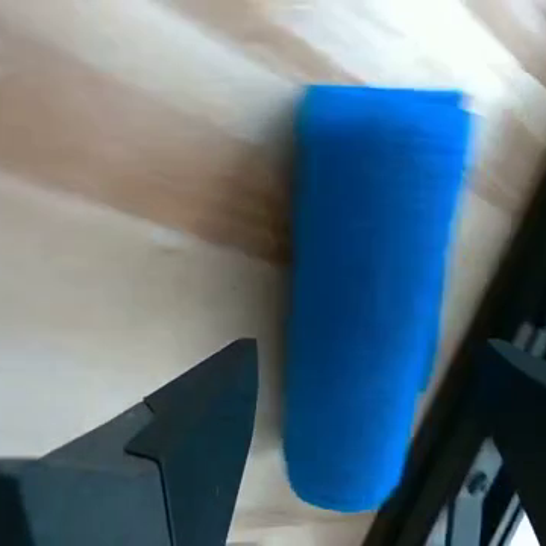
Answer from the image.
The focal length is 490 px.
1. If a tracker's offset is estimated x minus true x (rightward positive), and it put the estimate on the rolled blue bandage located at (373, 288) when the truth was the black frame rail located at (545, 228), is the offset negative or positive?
Negative
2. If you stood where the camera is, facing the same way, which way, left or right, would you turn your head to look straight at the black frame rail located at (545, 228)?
Right
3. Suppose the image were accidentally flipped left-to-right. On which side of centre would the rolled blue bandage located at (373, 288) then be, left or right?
Left
